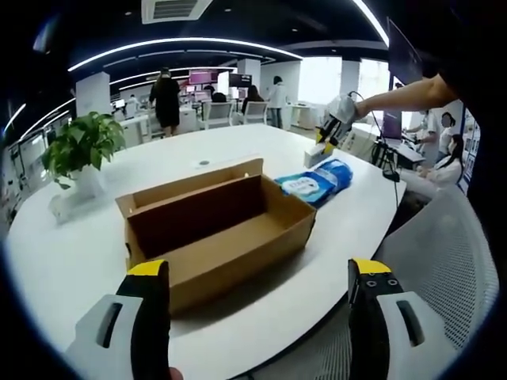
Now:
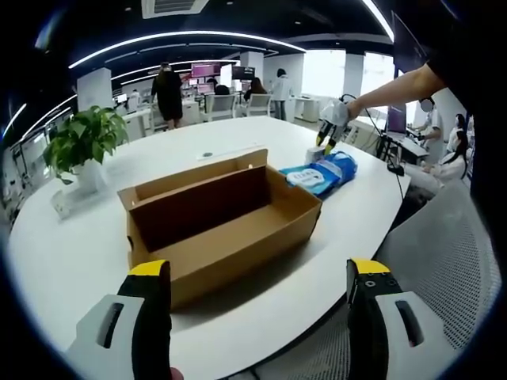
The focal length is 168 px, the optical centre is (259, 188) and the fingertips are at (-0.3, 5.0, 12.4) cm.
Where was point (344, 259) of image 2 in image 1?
[345, 261]
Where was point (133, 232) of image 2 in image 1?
[131, 239]
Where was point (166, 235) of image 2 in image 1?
[164, 243]
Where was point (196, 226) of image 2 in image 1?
[192, 233]
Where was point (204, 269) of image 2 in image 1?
[202, 276]
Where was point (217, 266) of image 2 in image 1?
[214, 274]
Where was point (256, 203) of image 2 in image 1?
[252, 211]
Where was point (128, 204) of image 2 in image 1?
[126, 211]
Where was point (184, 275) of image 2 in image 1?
[181, 282]
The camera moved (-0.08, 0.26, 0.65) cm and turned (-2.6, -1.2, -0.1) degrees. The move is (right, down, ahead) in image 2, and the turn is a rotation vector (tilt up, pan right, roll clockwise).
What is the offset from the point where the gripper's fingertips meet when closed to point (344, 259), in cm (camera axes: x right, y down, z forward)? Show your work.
In image 1: (345, 261)
Lens distortion: too large to triangulate
Depth ≈ 25.9 cm
Right of the camera ≈ 15.7 cm
Down from the camera ≈ 13.1 cm
From the fingertips = (right, down, depth) - fingertips = (15.7, 13.1, 25.9) - (-0.3, 5.0, 12.4) = (16.0, 8.1, 13.5) cm
Would closing now pinch that exact spot? no
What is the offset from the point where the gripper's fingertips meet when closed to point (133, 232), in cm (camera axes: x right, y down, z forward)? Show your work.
In image 1: (131, 239)
Lens distortion: too large to triangulate
Depth ≈ 19.7 cm
Right of the camera ≈ -19.4 cm
Down from the camera ≈ 6.8 cm
From the fingertips = (right, down, depth) - fingertips = (-19.4, 6.8, 19.7) - (-0.3, 5.0, 12.4) = (-19.1, 1.8, 7.3) cm
Would closing now pinch that exact spot? no
